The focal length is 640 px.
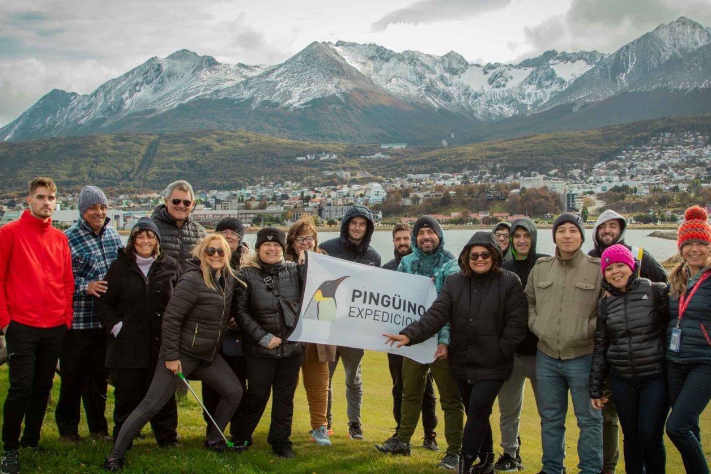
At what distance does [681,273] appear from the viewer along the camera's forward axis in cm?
516

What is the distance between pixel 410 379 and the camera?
647 centimetres

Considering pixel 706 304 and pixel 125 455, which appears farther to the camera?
pixel 125 455

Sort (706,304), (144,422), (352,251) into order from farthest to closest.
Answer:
1. (352,251)
2. (144,422)
3. (706,304)

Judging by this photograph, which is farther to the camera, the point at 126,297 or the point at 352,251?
the point at 352,251

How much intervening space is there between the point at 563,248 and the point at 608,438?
194 centimetres

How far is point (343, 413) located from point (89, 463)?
4353 millimetres

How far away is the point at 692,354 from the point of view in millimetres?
4863

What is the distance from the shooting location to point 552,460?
5.74 metres

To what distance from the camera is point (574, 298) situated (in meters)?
5.58

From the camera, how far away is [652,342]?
5094 mm

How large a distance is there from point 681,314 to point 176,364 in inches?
167

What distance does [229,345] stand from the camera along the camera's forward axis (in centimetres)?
633

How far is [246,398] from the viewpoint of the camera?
6.20m

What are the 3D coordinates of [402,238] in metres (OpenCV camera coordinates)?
(0.54, 0.01, 7.31)

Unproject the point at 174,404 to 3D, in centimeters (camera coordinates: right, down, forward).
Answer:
(-179, 166, 645)

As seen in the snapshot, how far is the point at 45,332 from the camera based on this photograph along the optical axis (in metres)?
5.76

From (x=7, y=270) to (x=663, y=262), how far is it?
50939 millimetres

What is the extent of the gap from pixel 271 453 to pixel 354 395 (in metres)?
1.48

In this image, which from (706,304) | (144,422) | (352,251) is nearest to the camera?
(706,304)

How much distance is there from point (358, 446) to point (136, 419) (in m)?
2.31

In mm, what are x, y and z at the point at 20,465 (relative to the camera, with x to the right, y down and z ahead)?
(-2869, 1962, 5639)
